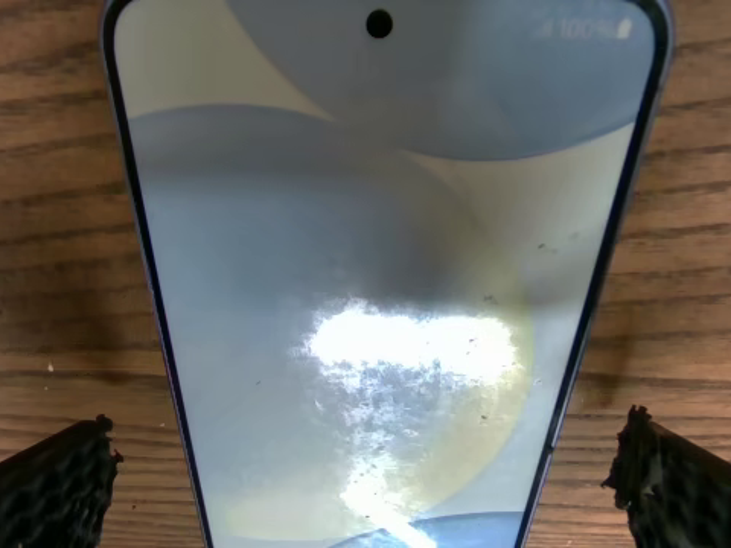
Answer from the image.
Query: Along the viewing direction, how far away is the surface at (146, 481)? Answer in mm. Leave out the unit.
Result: 119
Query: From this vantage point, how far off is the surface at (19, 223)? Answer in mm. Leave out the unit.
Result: 86
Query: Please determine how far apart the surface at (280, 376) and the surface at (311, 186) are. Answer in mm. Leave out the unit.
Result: 38
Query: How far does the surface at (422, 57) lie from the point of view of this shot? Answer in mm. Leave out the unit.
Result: 65
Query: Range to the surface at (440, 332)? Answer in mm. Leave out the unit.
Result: 87
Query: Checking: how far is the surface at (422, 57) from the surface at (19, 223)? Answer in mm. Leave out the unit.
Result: 75
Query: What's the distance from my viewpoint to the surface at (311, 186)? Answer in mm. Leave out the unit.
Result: 74
